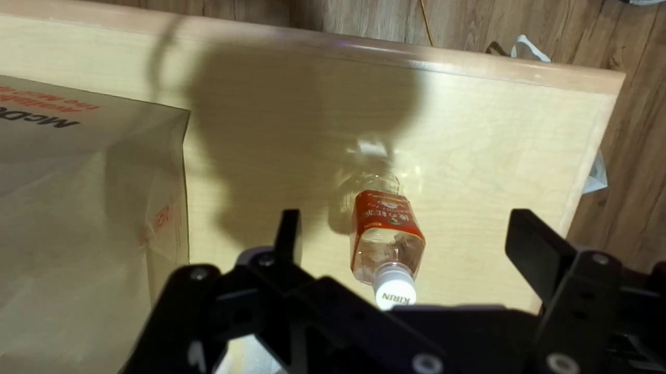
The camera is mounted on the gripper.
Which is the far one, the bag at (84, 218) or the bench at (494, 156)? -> The bench
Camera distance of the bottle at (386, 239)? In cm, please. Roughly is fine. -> 32 centimetres
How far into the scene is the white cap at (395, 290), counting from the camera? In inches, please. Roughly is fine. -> 11 inches
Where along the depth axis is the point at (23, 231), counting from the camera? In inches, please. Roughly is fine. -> 9 inches
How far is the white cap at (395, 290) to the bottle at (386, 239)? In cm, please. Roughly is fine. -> 5 centimetres
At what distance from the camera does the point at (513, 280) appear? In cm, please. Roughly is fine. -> 52 centimetres
